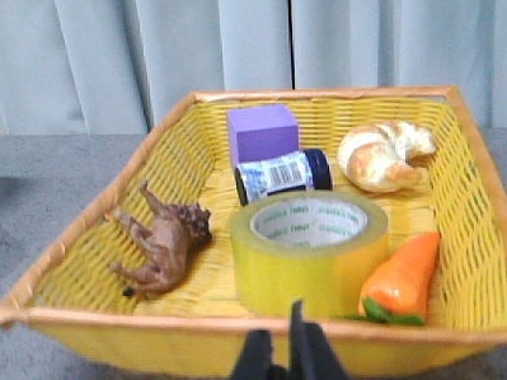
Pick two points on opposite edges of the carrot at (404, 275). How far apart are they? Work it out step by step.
Physical span ≈ 3.6 cm
Opposite edges: (374, 270), (429, 280)
Span in the image = √((429 − 374)² + (280 − 270)²) = 56 px
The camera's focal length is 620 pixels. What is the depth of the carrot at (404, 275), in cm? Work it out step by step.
Depth = focal length × physical span ÷ span in the image = 620 × 3.6 ÷ 56 = 39.9 cm
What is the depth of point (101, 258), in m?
0.44
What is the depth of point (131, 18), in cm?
77.3
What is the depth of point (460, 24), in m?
0.72
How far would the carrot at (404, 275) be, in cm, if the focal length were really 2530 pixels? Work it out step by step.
Depth = focal length × physical span ÷ span in the image = 2530 × 3.6 ÷ 56 = 162.6 cm
